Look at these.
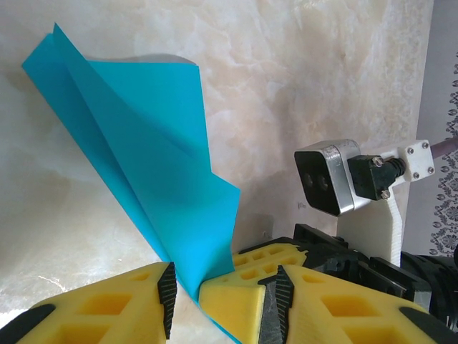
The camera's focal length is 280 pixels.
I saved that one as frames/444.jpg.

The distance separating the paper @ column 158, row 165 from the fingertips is 2in.
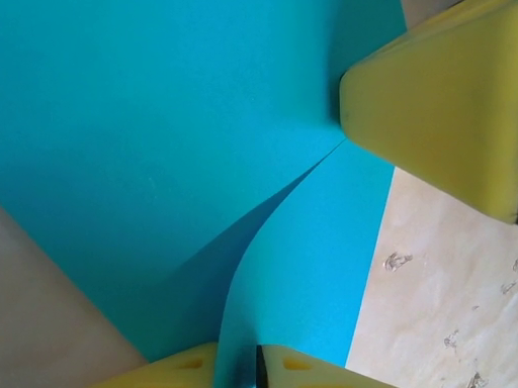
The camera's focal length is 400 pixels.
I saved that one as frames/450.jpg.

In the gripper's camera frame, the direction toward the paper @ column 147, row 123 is up.
